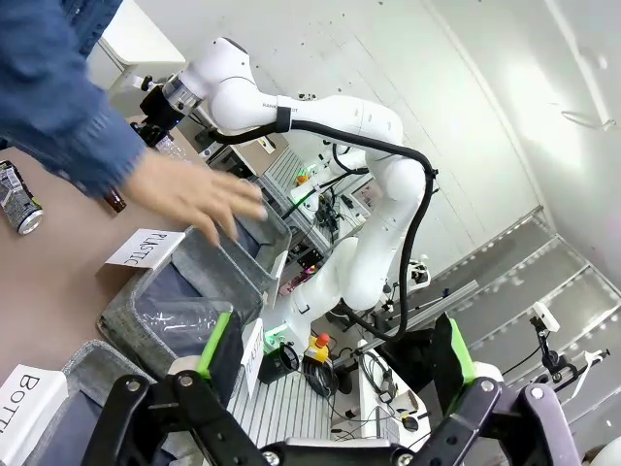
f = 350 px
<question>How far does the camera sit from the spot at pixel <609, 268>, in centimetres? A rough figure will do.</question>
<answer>I'd say 243cm.</answer>
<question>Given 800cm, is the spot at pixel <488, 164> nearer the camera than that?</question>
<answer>Yes.</answer>
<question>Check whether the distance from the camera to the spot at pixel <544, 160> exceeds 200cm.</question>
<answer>Yes.</answer>
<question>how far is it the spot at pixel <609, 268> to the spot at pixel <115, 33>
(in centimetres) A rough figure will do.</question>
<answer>~396cm</answer>
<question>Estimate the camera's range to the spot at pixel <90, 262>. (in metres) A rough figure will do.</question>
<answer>Around 0.51m.</answer>
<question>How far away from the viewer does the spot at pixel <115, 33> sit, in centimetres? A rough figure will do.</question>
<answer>I'd say 105cm.</answer>
